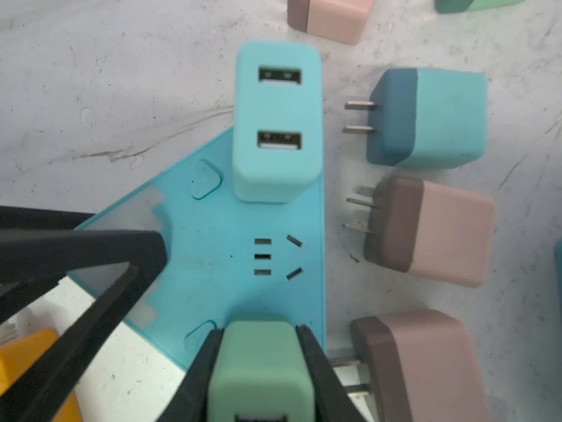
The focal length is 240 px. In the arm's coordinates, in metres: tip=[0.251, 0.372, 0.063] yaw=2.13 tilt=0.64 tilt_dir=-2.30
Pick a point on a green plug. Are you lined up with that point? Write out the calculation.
Green plug: pixel (260, 369)
Spot straight below the gripper: (254, 339)
Gap right in the picture ≈ 0.009 m
Gap up in the picture ≈ 0.006 m, after correcting for the viewing angle (in raw pixels, the point is below the landing spot)
Picture right, in the arm's axes = (cos(yaw), sin(yaw)) = (cos(2.13), sin(2.13)) = (-0.531, 0.848)
Picture up, in the arm's axes = (-sin(yaw), cos(yaw)) = (-0.848, -0.531)
Move = gap right × picture right + gap up × picture up = 0.009 × (-0.531, 0.848) + 0.006 × (-0.848, -0.531) = (-0.010, 0.004) m
Target = tip + move = (0.251, 0.372) + (-0.010, 0.004) = (0.241, 0.376) m
Distance to move = √((-0.010)² + 0.004²) = 0.011 m
Lined up (within 0.02 m)? 0.011 < 0.02, so yes
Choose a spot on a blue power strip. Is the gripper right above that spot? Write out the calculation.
Blue power strip: pixel (216, 248)
Spot straight below the gripper: (254, 339)
Gap right in the picture ≈ -0.017 m
Gap up in the picture ≈ 0.033 m
Picture right, in the arm's axes = (cos(yaw), sin(yaw)) = (cos(2.13), sin(2.13)) = (-0.531, 0.848)
Picture up, in the arm's axes = (-sin(yaw), cos(yaw)) = (-0.848, -0.531)
Move = gap right × picture right + gap up × picture up = -0.017 × (-0.531, 0.848) + 0.033 × (-0.848, -0.531) = (-0.019, -0.032) m
Target = tip + move = (0.251, 0.372) + (-0.019, -0.032) = (0.232, 0.340) m
Distance to move = √((-0.019)² + (-0.032)²) = 0.037 m
Lined up (within 0.02 m)? 0.037 ≥ 0.02, so no
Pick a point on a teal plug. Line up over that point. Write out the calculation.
Teal plug: pixel (276, 120)
Spot straight below the gripper: (254, 339)
Gap right in the picture ≈ 0.014 m
Gap up in the picture ≈ 0.068 m
Picture right, in the arm's axes = (cos(yaw), sin(yaw)) = (cos(2.13), sin(2.13)) = (-0.531, 0.848)
Picture up, in the arm's axes = (-sin(yaw), cos(yaw)) = (-0.848, -0.531)
Move = gap right × picture right + gap up × picture up = 0.014 × (-0.531, 0.848) + 0.068 × (-0.848, -0.531) = (-0.065, -0.024) m
Target = tip + move = (0.251, 0.372) + (-0.065, -0.024) = (0.186, 0.348) m
Distance to move = √((-0.065)² + (-0.024)²) = 0.069 m
Lined up to begin with (within 0.02 m)? 0.069 ≥ 0.02, so no
